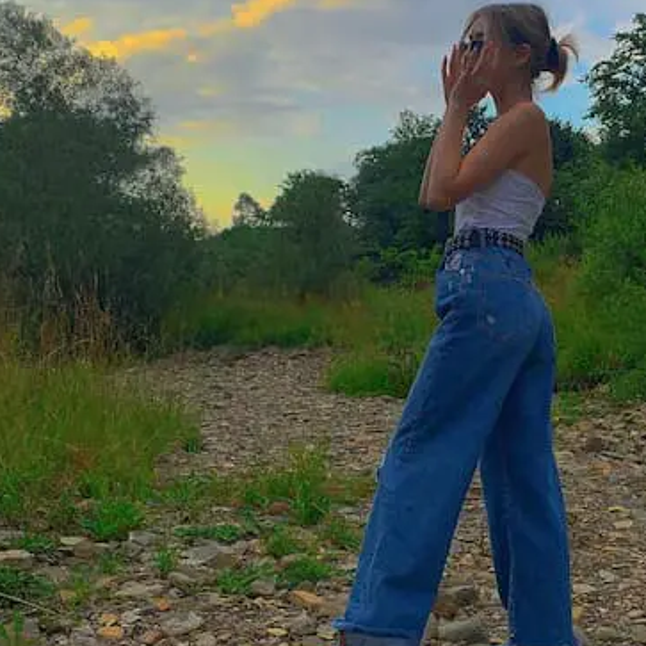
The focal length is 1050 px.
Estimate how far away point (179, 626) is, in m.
3.404
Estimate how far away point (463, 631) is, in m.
3.359
